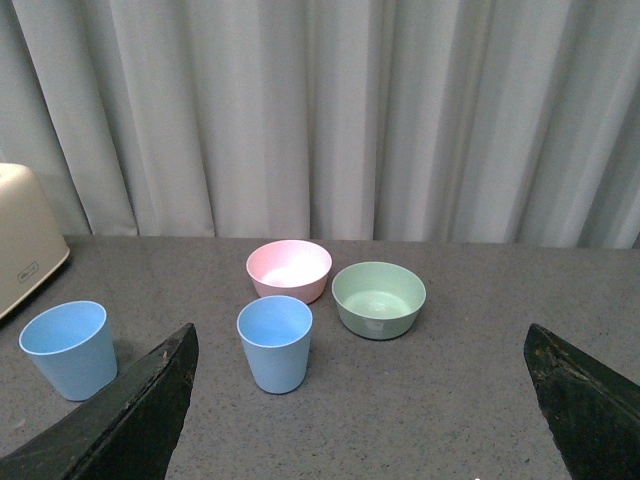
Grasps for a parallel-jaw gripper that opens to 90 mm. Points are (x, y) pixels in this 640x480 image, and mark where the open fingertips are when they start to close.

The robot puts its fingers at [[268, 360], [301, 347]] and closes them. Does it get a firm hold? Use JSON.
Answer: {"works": false, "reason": "too_narrow"}

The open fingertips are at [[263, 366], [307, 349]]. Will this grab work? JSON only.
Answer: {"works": false, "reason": "too_narrow"}

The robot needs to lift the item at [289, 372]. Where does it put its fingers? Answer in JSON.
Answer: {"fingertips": [[233, 345], [319, 336]]}

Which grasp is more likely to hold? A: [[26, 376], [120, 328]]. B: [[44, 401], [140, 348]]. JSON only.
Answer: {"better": "A", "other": "misses"}

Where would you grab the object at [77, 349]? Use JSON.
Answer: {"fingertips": [[21, 366], [118, 326]]}

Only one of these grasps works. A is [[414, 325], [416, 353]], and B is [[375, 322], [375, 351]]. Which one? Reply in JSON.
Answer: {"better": "B", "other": "finger_hits_object"}

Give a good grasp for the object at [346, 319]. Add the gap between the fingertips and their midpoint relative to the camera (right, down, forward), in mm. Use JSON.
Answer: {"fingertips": [[394, 315], [395, 352]], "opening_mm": 64, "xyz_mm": [89, 105, 477]}

